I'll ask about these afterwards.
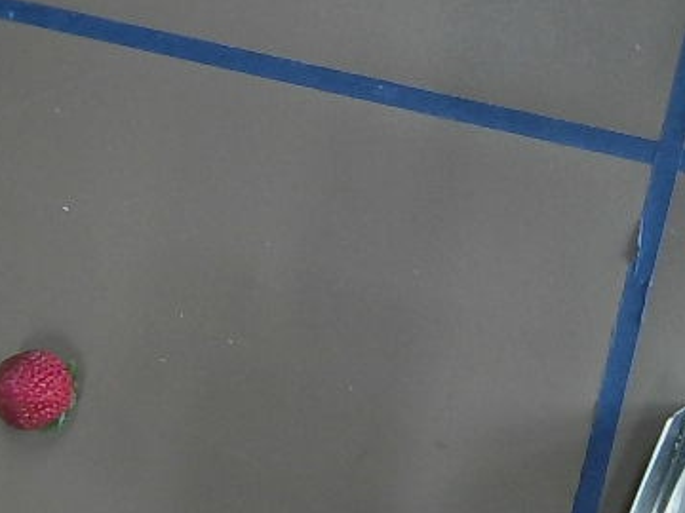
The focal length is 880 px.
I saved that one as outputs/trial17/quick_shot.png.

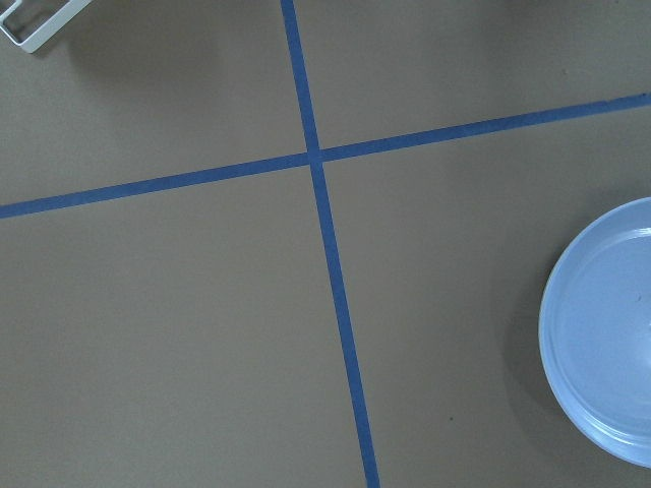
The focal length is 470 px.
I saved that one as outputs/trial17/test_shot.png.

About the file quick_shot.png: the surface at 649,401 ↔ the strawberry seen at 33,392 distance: 24.5 cm.
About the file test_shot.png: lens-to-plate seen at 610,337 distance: 36.2 cm.
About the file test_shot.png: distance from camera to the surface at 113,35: 36.0 cm.
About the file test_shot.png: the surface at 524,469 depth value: 36.3 cm.
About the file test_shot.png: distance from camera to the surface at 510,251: 36.4 cm.
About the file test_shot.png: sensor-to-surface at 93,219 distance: 35.8 cm.
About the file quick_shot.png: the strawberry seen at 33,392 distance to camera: 34.9 cm.
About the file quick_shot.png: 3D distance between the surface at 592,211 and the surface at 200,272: 16.5 cm.
